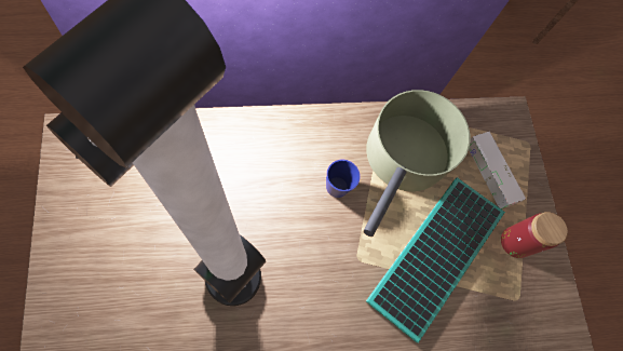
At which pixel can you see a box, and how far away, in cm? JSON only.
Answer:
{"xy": [495, 171], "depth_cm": 110.5}

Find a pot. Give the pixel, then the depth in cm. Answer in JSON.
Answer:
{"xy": [415, 145], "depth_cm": 114.5}

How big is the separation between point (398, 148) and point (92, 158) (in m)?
0.804

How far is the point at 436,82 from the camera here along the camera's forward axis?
168.4 cm

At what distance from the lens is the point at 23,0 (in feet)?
7.080

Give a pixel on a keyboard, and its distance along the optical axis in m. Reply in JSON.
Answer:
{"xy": [435, 259], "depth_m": 1.046}

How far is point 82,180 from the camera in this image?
1.027 meters

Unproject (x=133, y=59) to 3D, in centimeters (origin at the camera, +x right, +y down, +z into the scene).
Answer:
(-10.7, -6.9, 28.0)

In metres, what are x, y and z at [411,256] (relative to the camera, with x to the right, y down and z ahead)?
(0.213, 0.173, 1.039)

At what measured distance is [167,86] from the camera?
296 millimetres

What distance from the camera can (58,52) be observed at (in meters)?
0.274

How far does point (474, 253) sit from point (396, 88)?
2.591 ft

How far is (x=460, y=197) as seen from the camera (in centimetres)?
109.9

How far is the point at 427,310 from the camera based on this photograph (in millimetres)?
1006

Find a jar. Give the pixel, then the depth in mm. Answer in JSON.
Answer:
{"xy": [533, 234], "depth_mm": 970}

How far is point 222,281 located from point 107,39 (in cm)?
58.1

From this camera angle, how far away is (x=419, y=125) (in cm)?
116.4

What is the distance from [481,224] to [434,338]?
27.0cm
